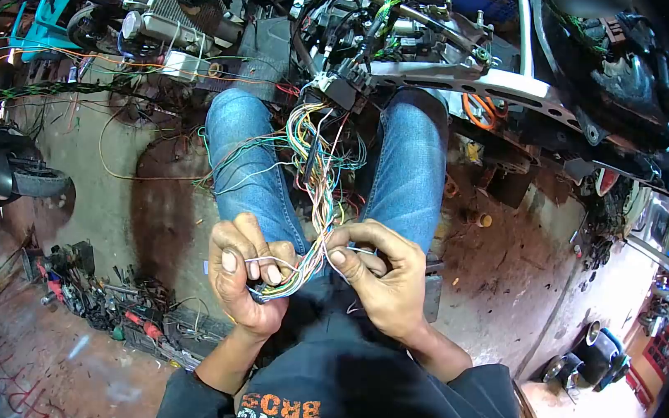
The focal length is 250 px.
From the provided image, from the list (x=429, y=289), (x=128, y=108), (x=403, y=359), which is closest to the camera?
(x=403, y=359)

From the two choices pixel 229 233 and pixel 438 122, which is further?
pixel 438 122

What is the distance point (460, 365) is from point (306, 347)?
0.251 m

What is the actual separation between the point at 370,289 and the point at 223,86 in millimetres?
631

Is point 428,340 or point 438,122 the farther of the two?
point 438,122

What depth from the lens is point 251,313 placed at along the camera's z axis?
0.610ft

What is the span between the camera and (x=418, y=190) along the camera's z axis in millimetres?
376

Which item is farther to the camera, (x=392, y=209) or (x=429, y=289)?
(x=429, y=289)

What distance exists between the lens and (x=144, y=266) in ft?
3.054

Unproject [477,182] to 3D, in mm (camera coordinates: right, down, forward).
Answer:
(556, -104, 871)

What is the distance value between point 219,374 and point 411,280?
11.20 inches

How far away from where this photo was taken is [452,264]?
3.120 ft

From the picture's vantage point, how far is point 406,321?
0.224 meters

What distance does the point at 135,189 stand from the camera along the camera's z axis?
0.846 meters

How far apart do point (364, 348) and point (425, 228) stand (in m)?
0.211

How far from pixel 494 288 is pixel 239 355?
1.174m

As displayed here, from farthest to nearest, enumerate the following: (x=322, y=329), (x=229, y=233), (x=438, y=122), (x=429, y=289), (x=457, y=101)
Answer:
1. (x=429, y=289)
2. (x=457, y=101)
3. (x=322, y=329)
4. (x=438, y=122)
5. (x=229, y=233)

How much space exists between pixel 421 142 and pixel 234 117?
283 mm

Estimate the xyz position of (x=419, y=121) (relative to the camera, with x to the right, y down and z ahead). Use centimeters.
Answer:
(12.7, -13.0, 34.7)

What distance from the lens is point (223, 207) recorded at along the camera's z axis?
1.274ft

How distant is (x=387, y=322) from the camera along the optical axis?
22.1cm

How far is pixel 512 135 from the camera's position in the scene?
44.8 cm

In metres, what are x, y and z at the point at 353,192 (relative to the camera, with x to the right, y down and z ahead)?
(0.062, -0.052, 0.812)
